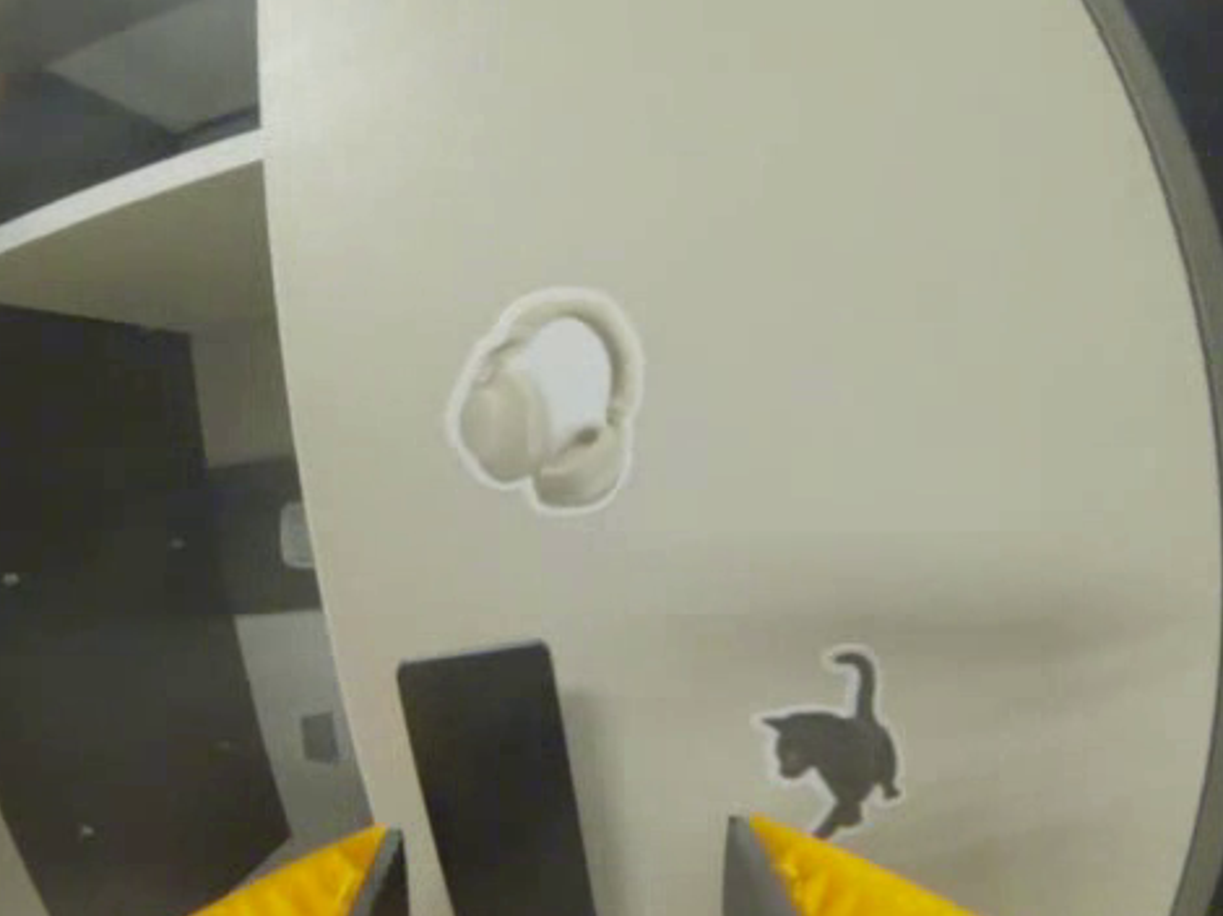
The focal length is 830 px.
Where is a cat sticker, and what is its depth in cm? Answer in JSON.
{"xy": [836, 745], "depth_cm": 19.6}
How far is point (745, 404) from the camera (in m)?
0.194
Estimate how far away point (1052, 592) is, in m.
0.190
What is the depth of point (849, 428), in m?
0.192
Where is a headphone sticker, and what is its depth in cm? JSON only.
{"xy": [547, 386], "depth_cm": 19.7}
